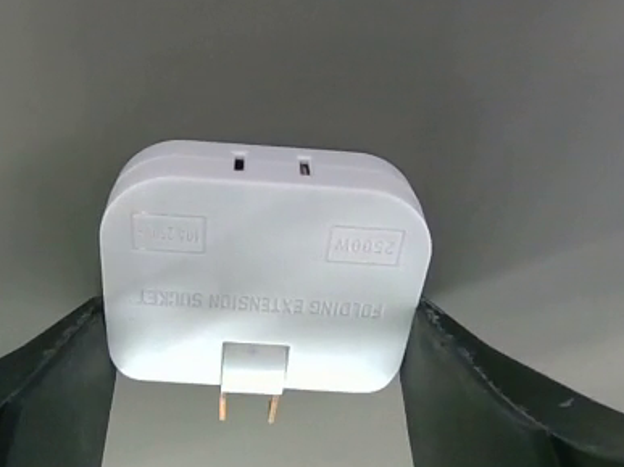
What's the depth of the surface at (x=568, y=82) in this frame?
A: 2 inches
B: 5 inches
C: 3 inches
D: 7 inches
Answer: B: 5 inches
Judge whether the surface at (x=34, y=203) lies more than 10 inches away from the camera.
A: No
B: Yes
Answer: A: No
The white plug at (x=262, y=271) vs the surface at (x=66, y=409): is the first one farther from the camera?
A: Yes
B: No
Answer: A: Yes
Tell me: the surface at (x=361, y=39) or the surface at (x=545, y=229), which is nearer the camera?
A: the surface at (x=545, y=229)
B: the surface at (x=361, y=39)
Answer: B: the surface at (x=361, y=39)
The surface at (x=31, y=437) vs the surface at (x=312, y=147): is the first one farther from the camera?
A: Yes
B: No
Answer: B: No
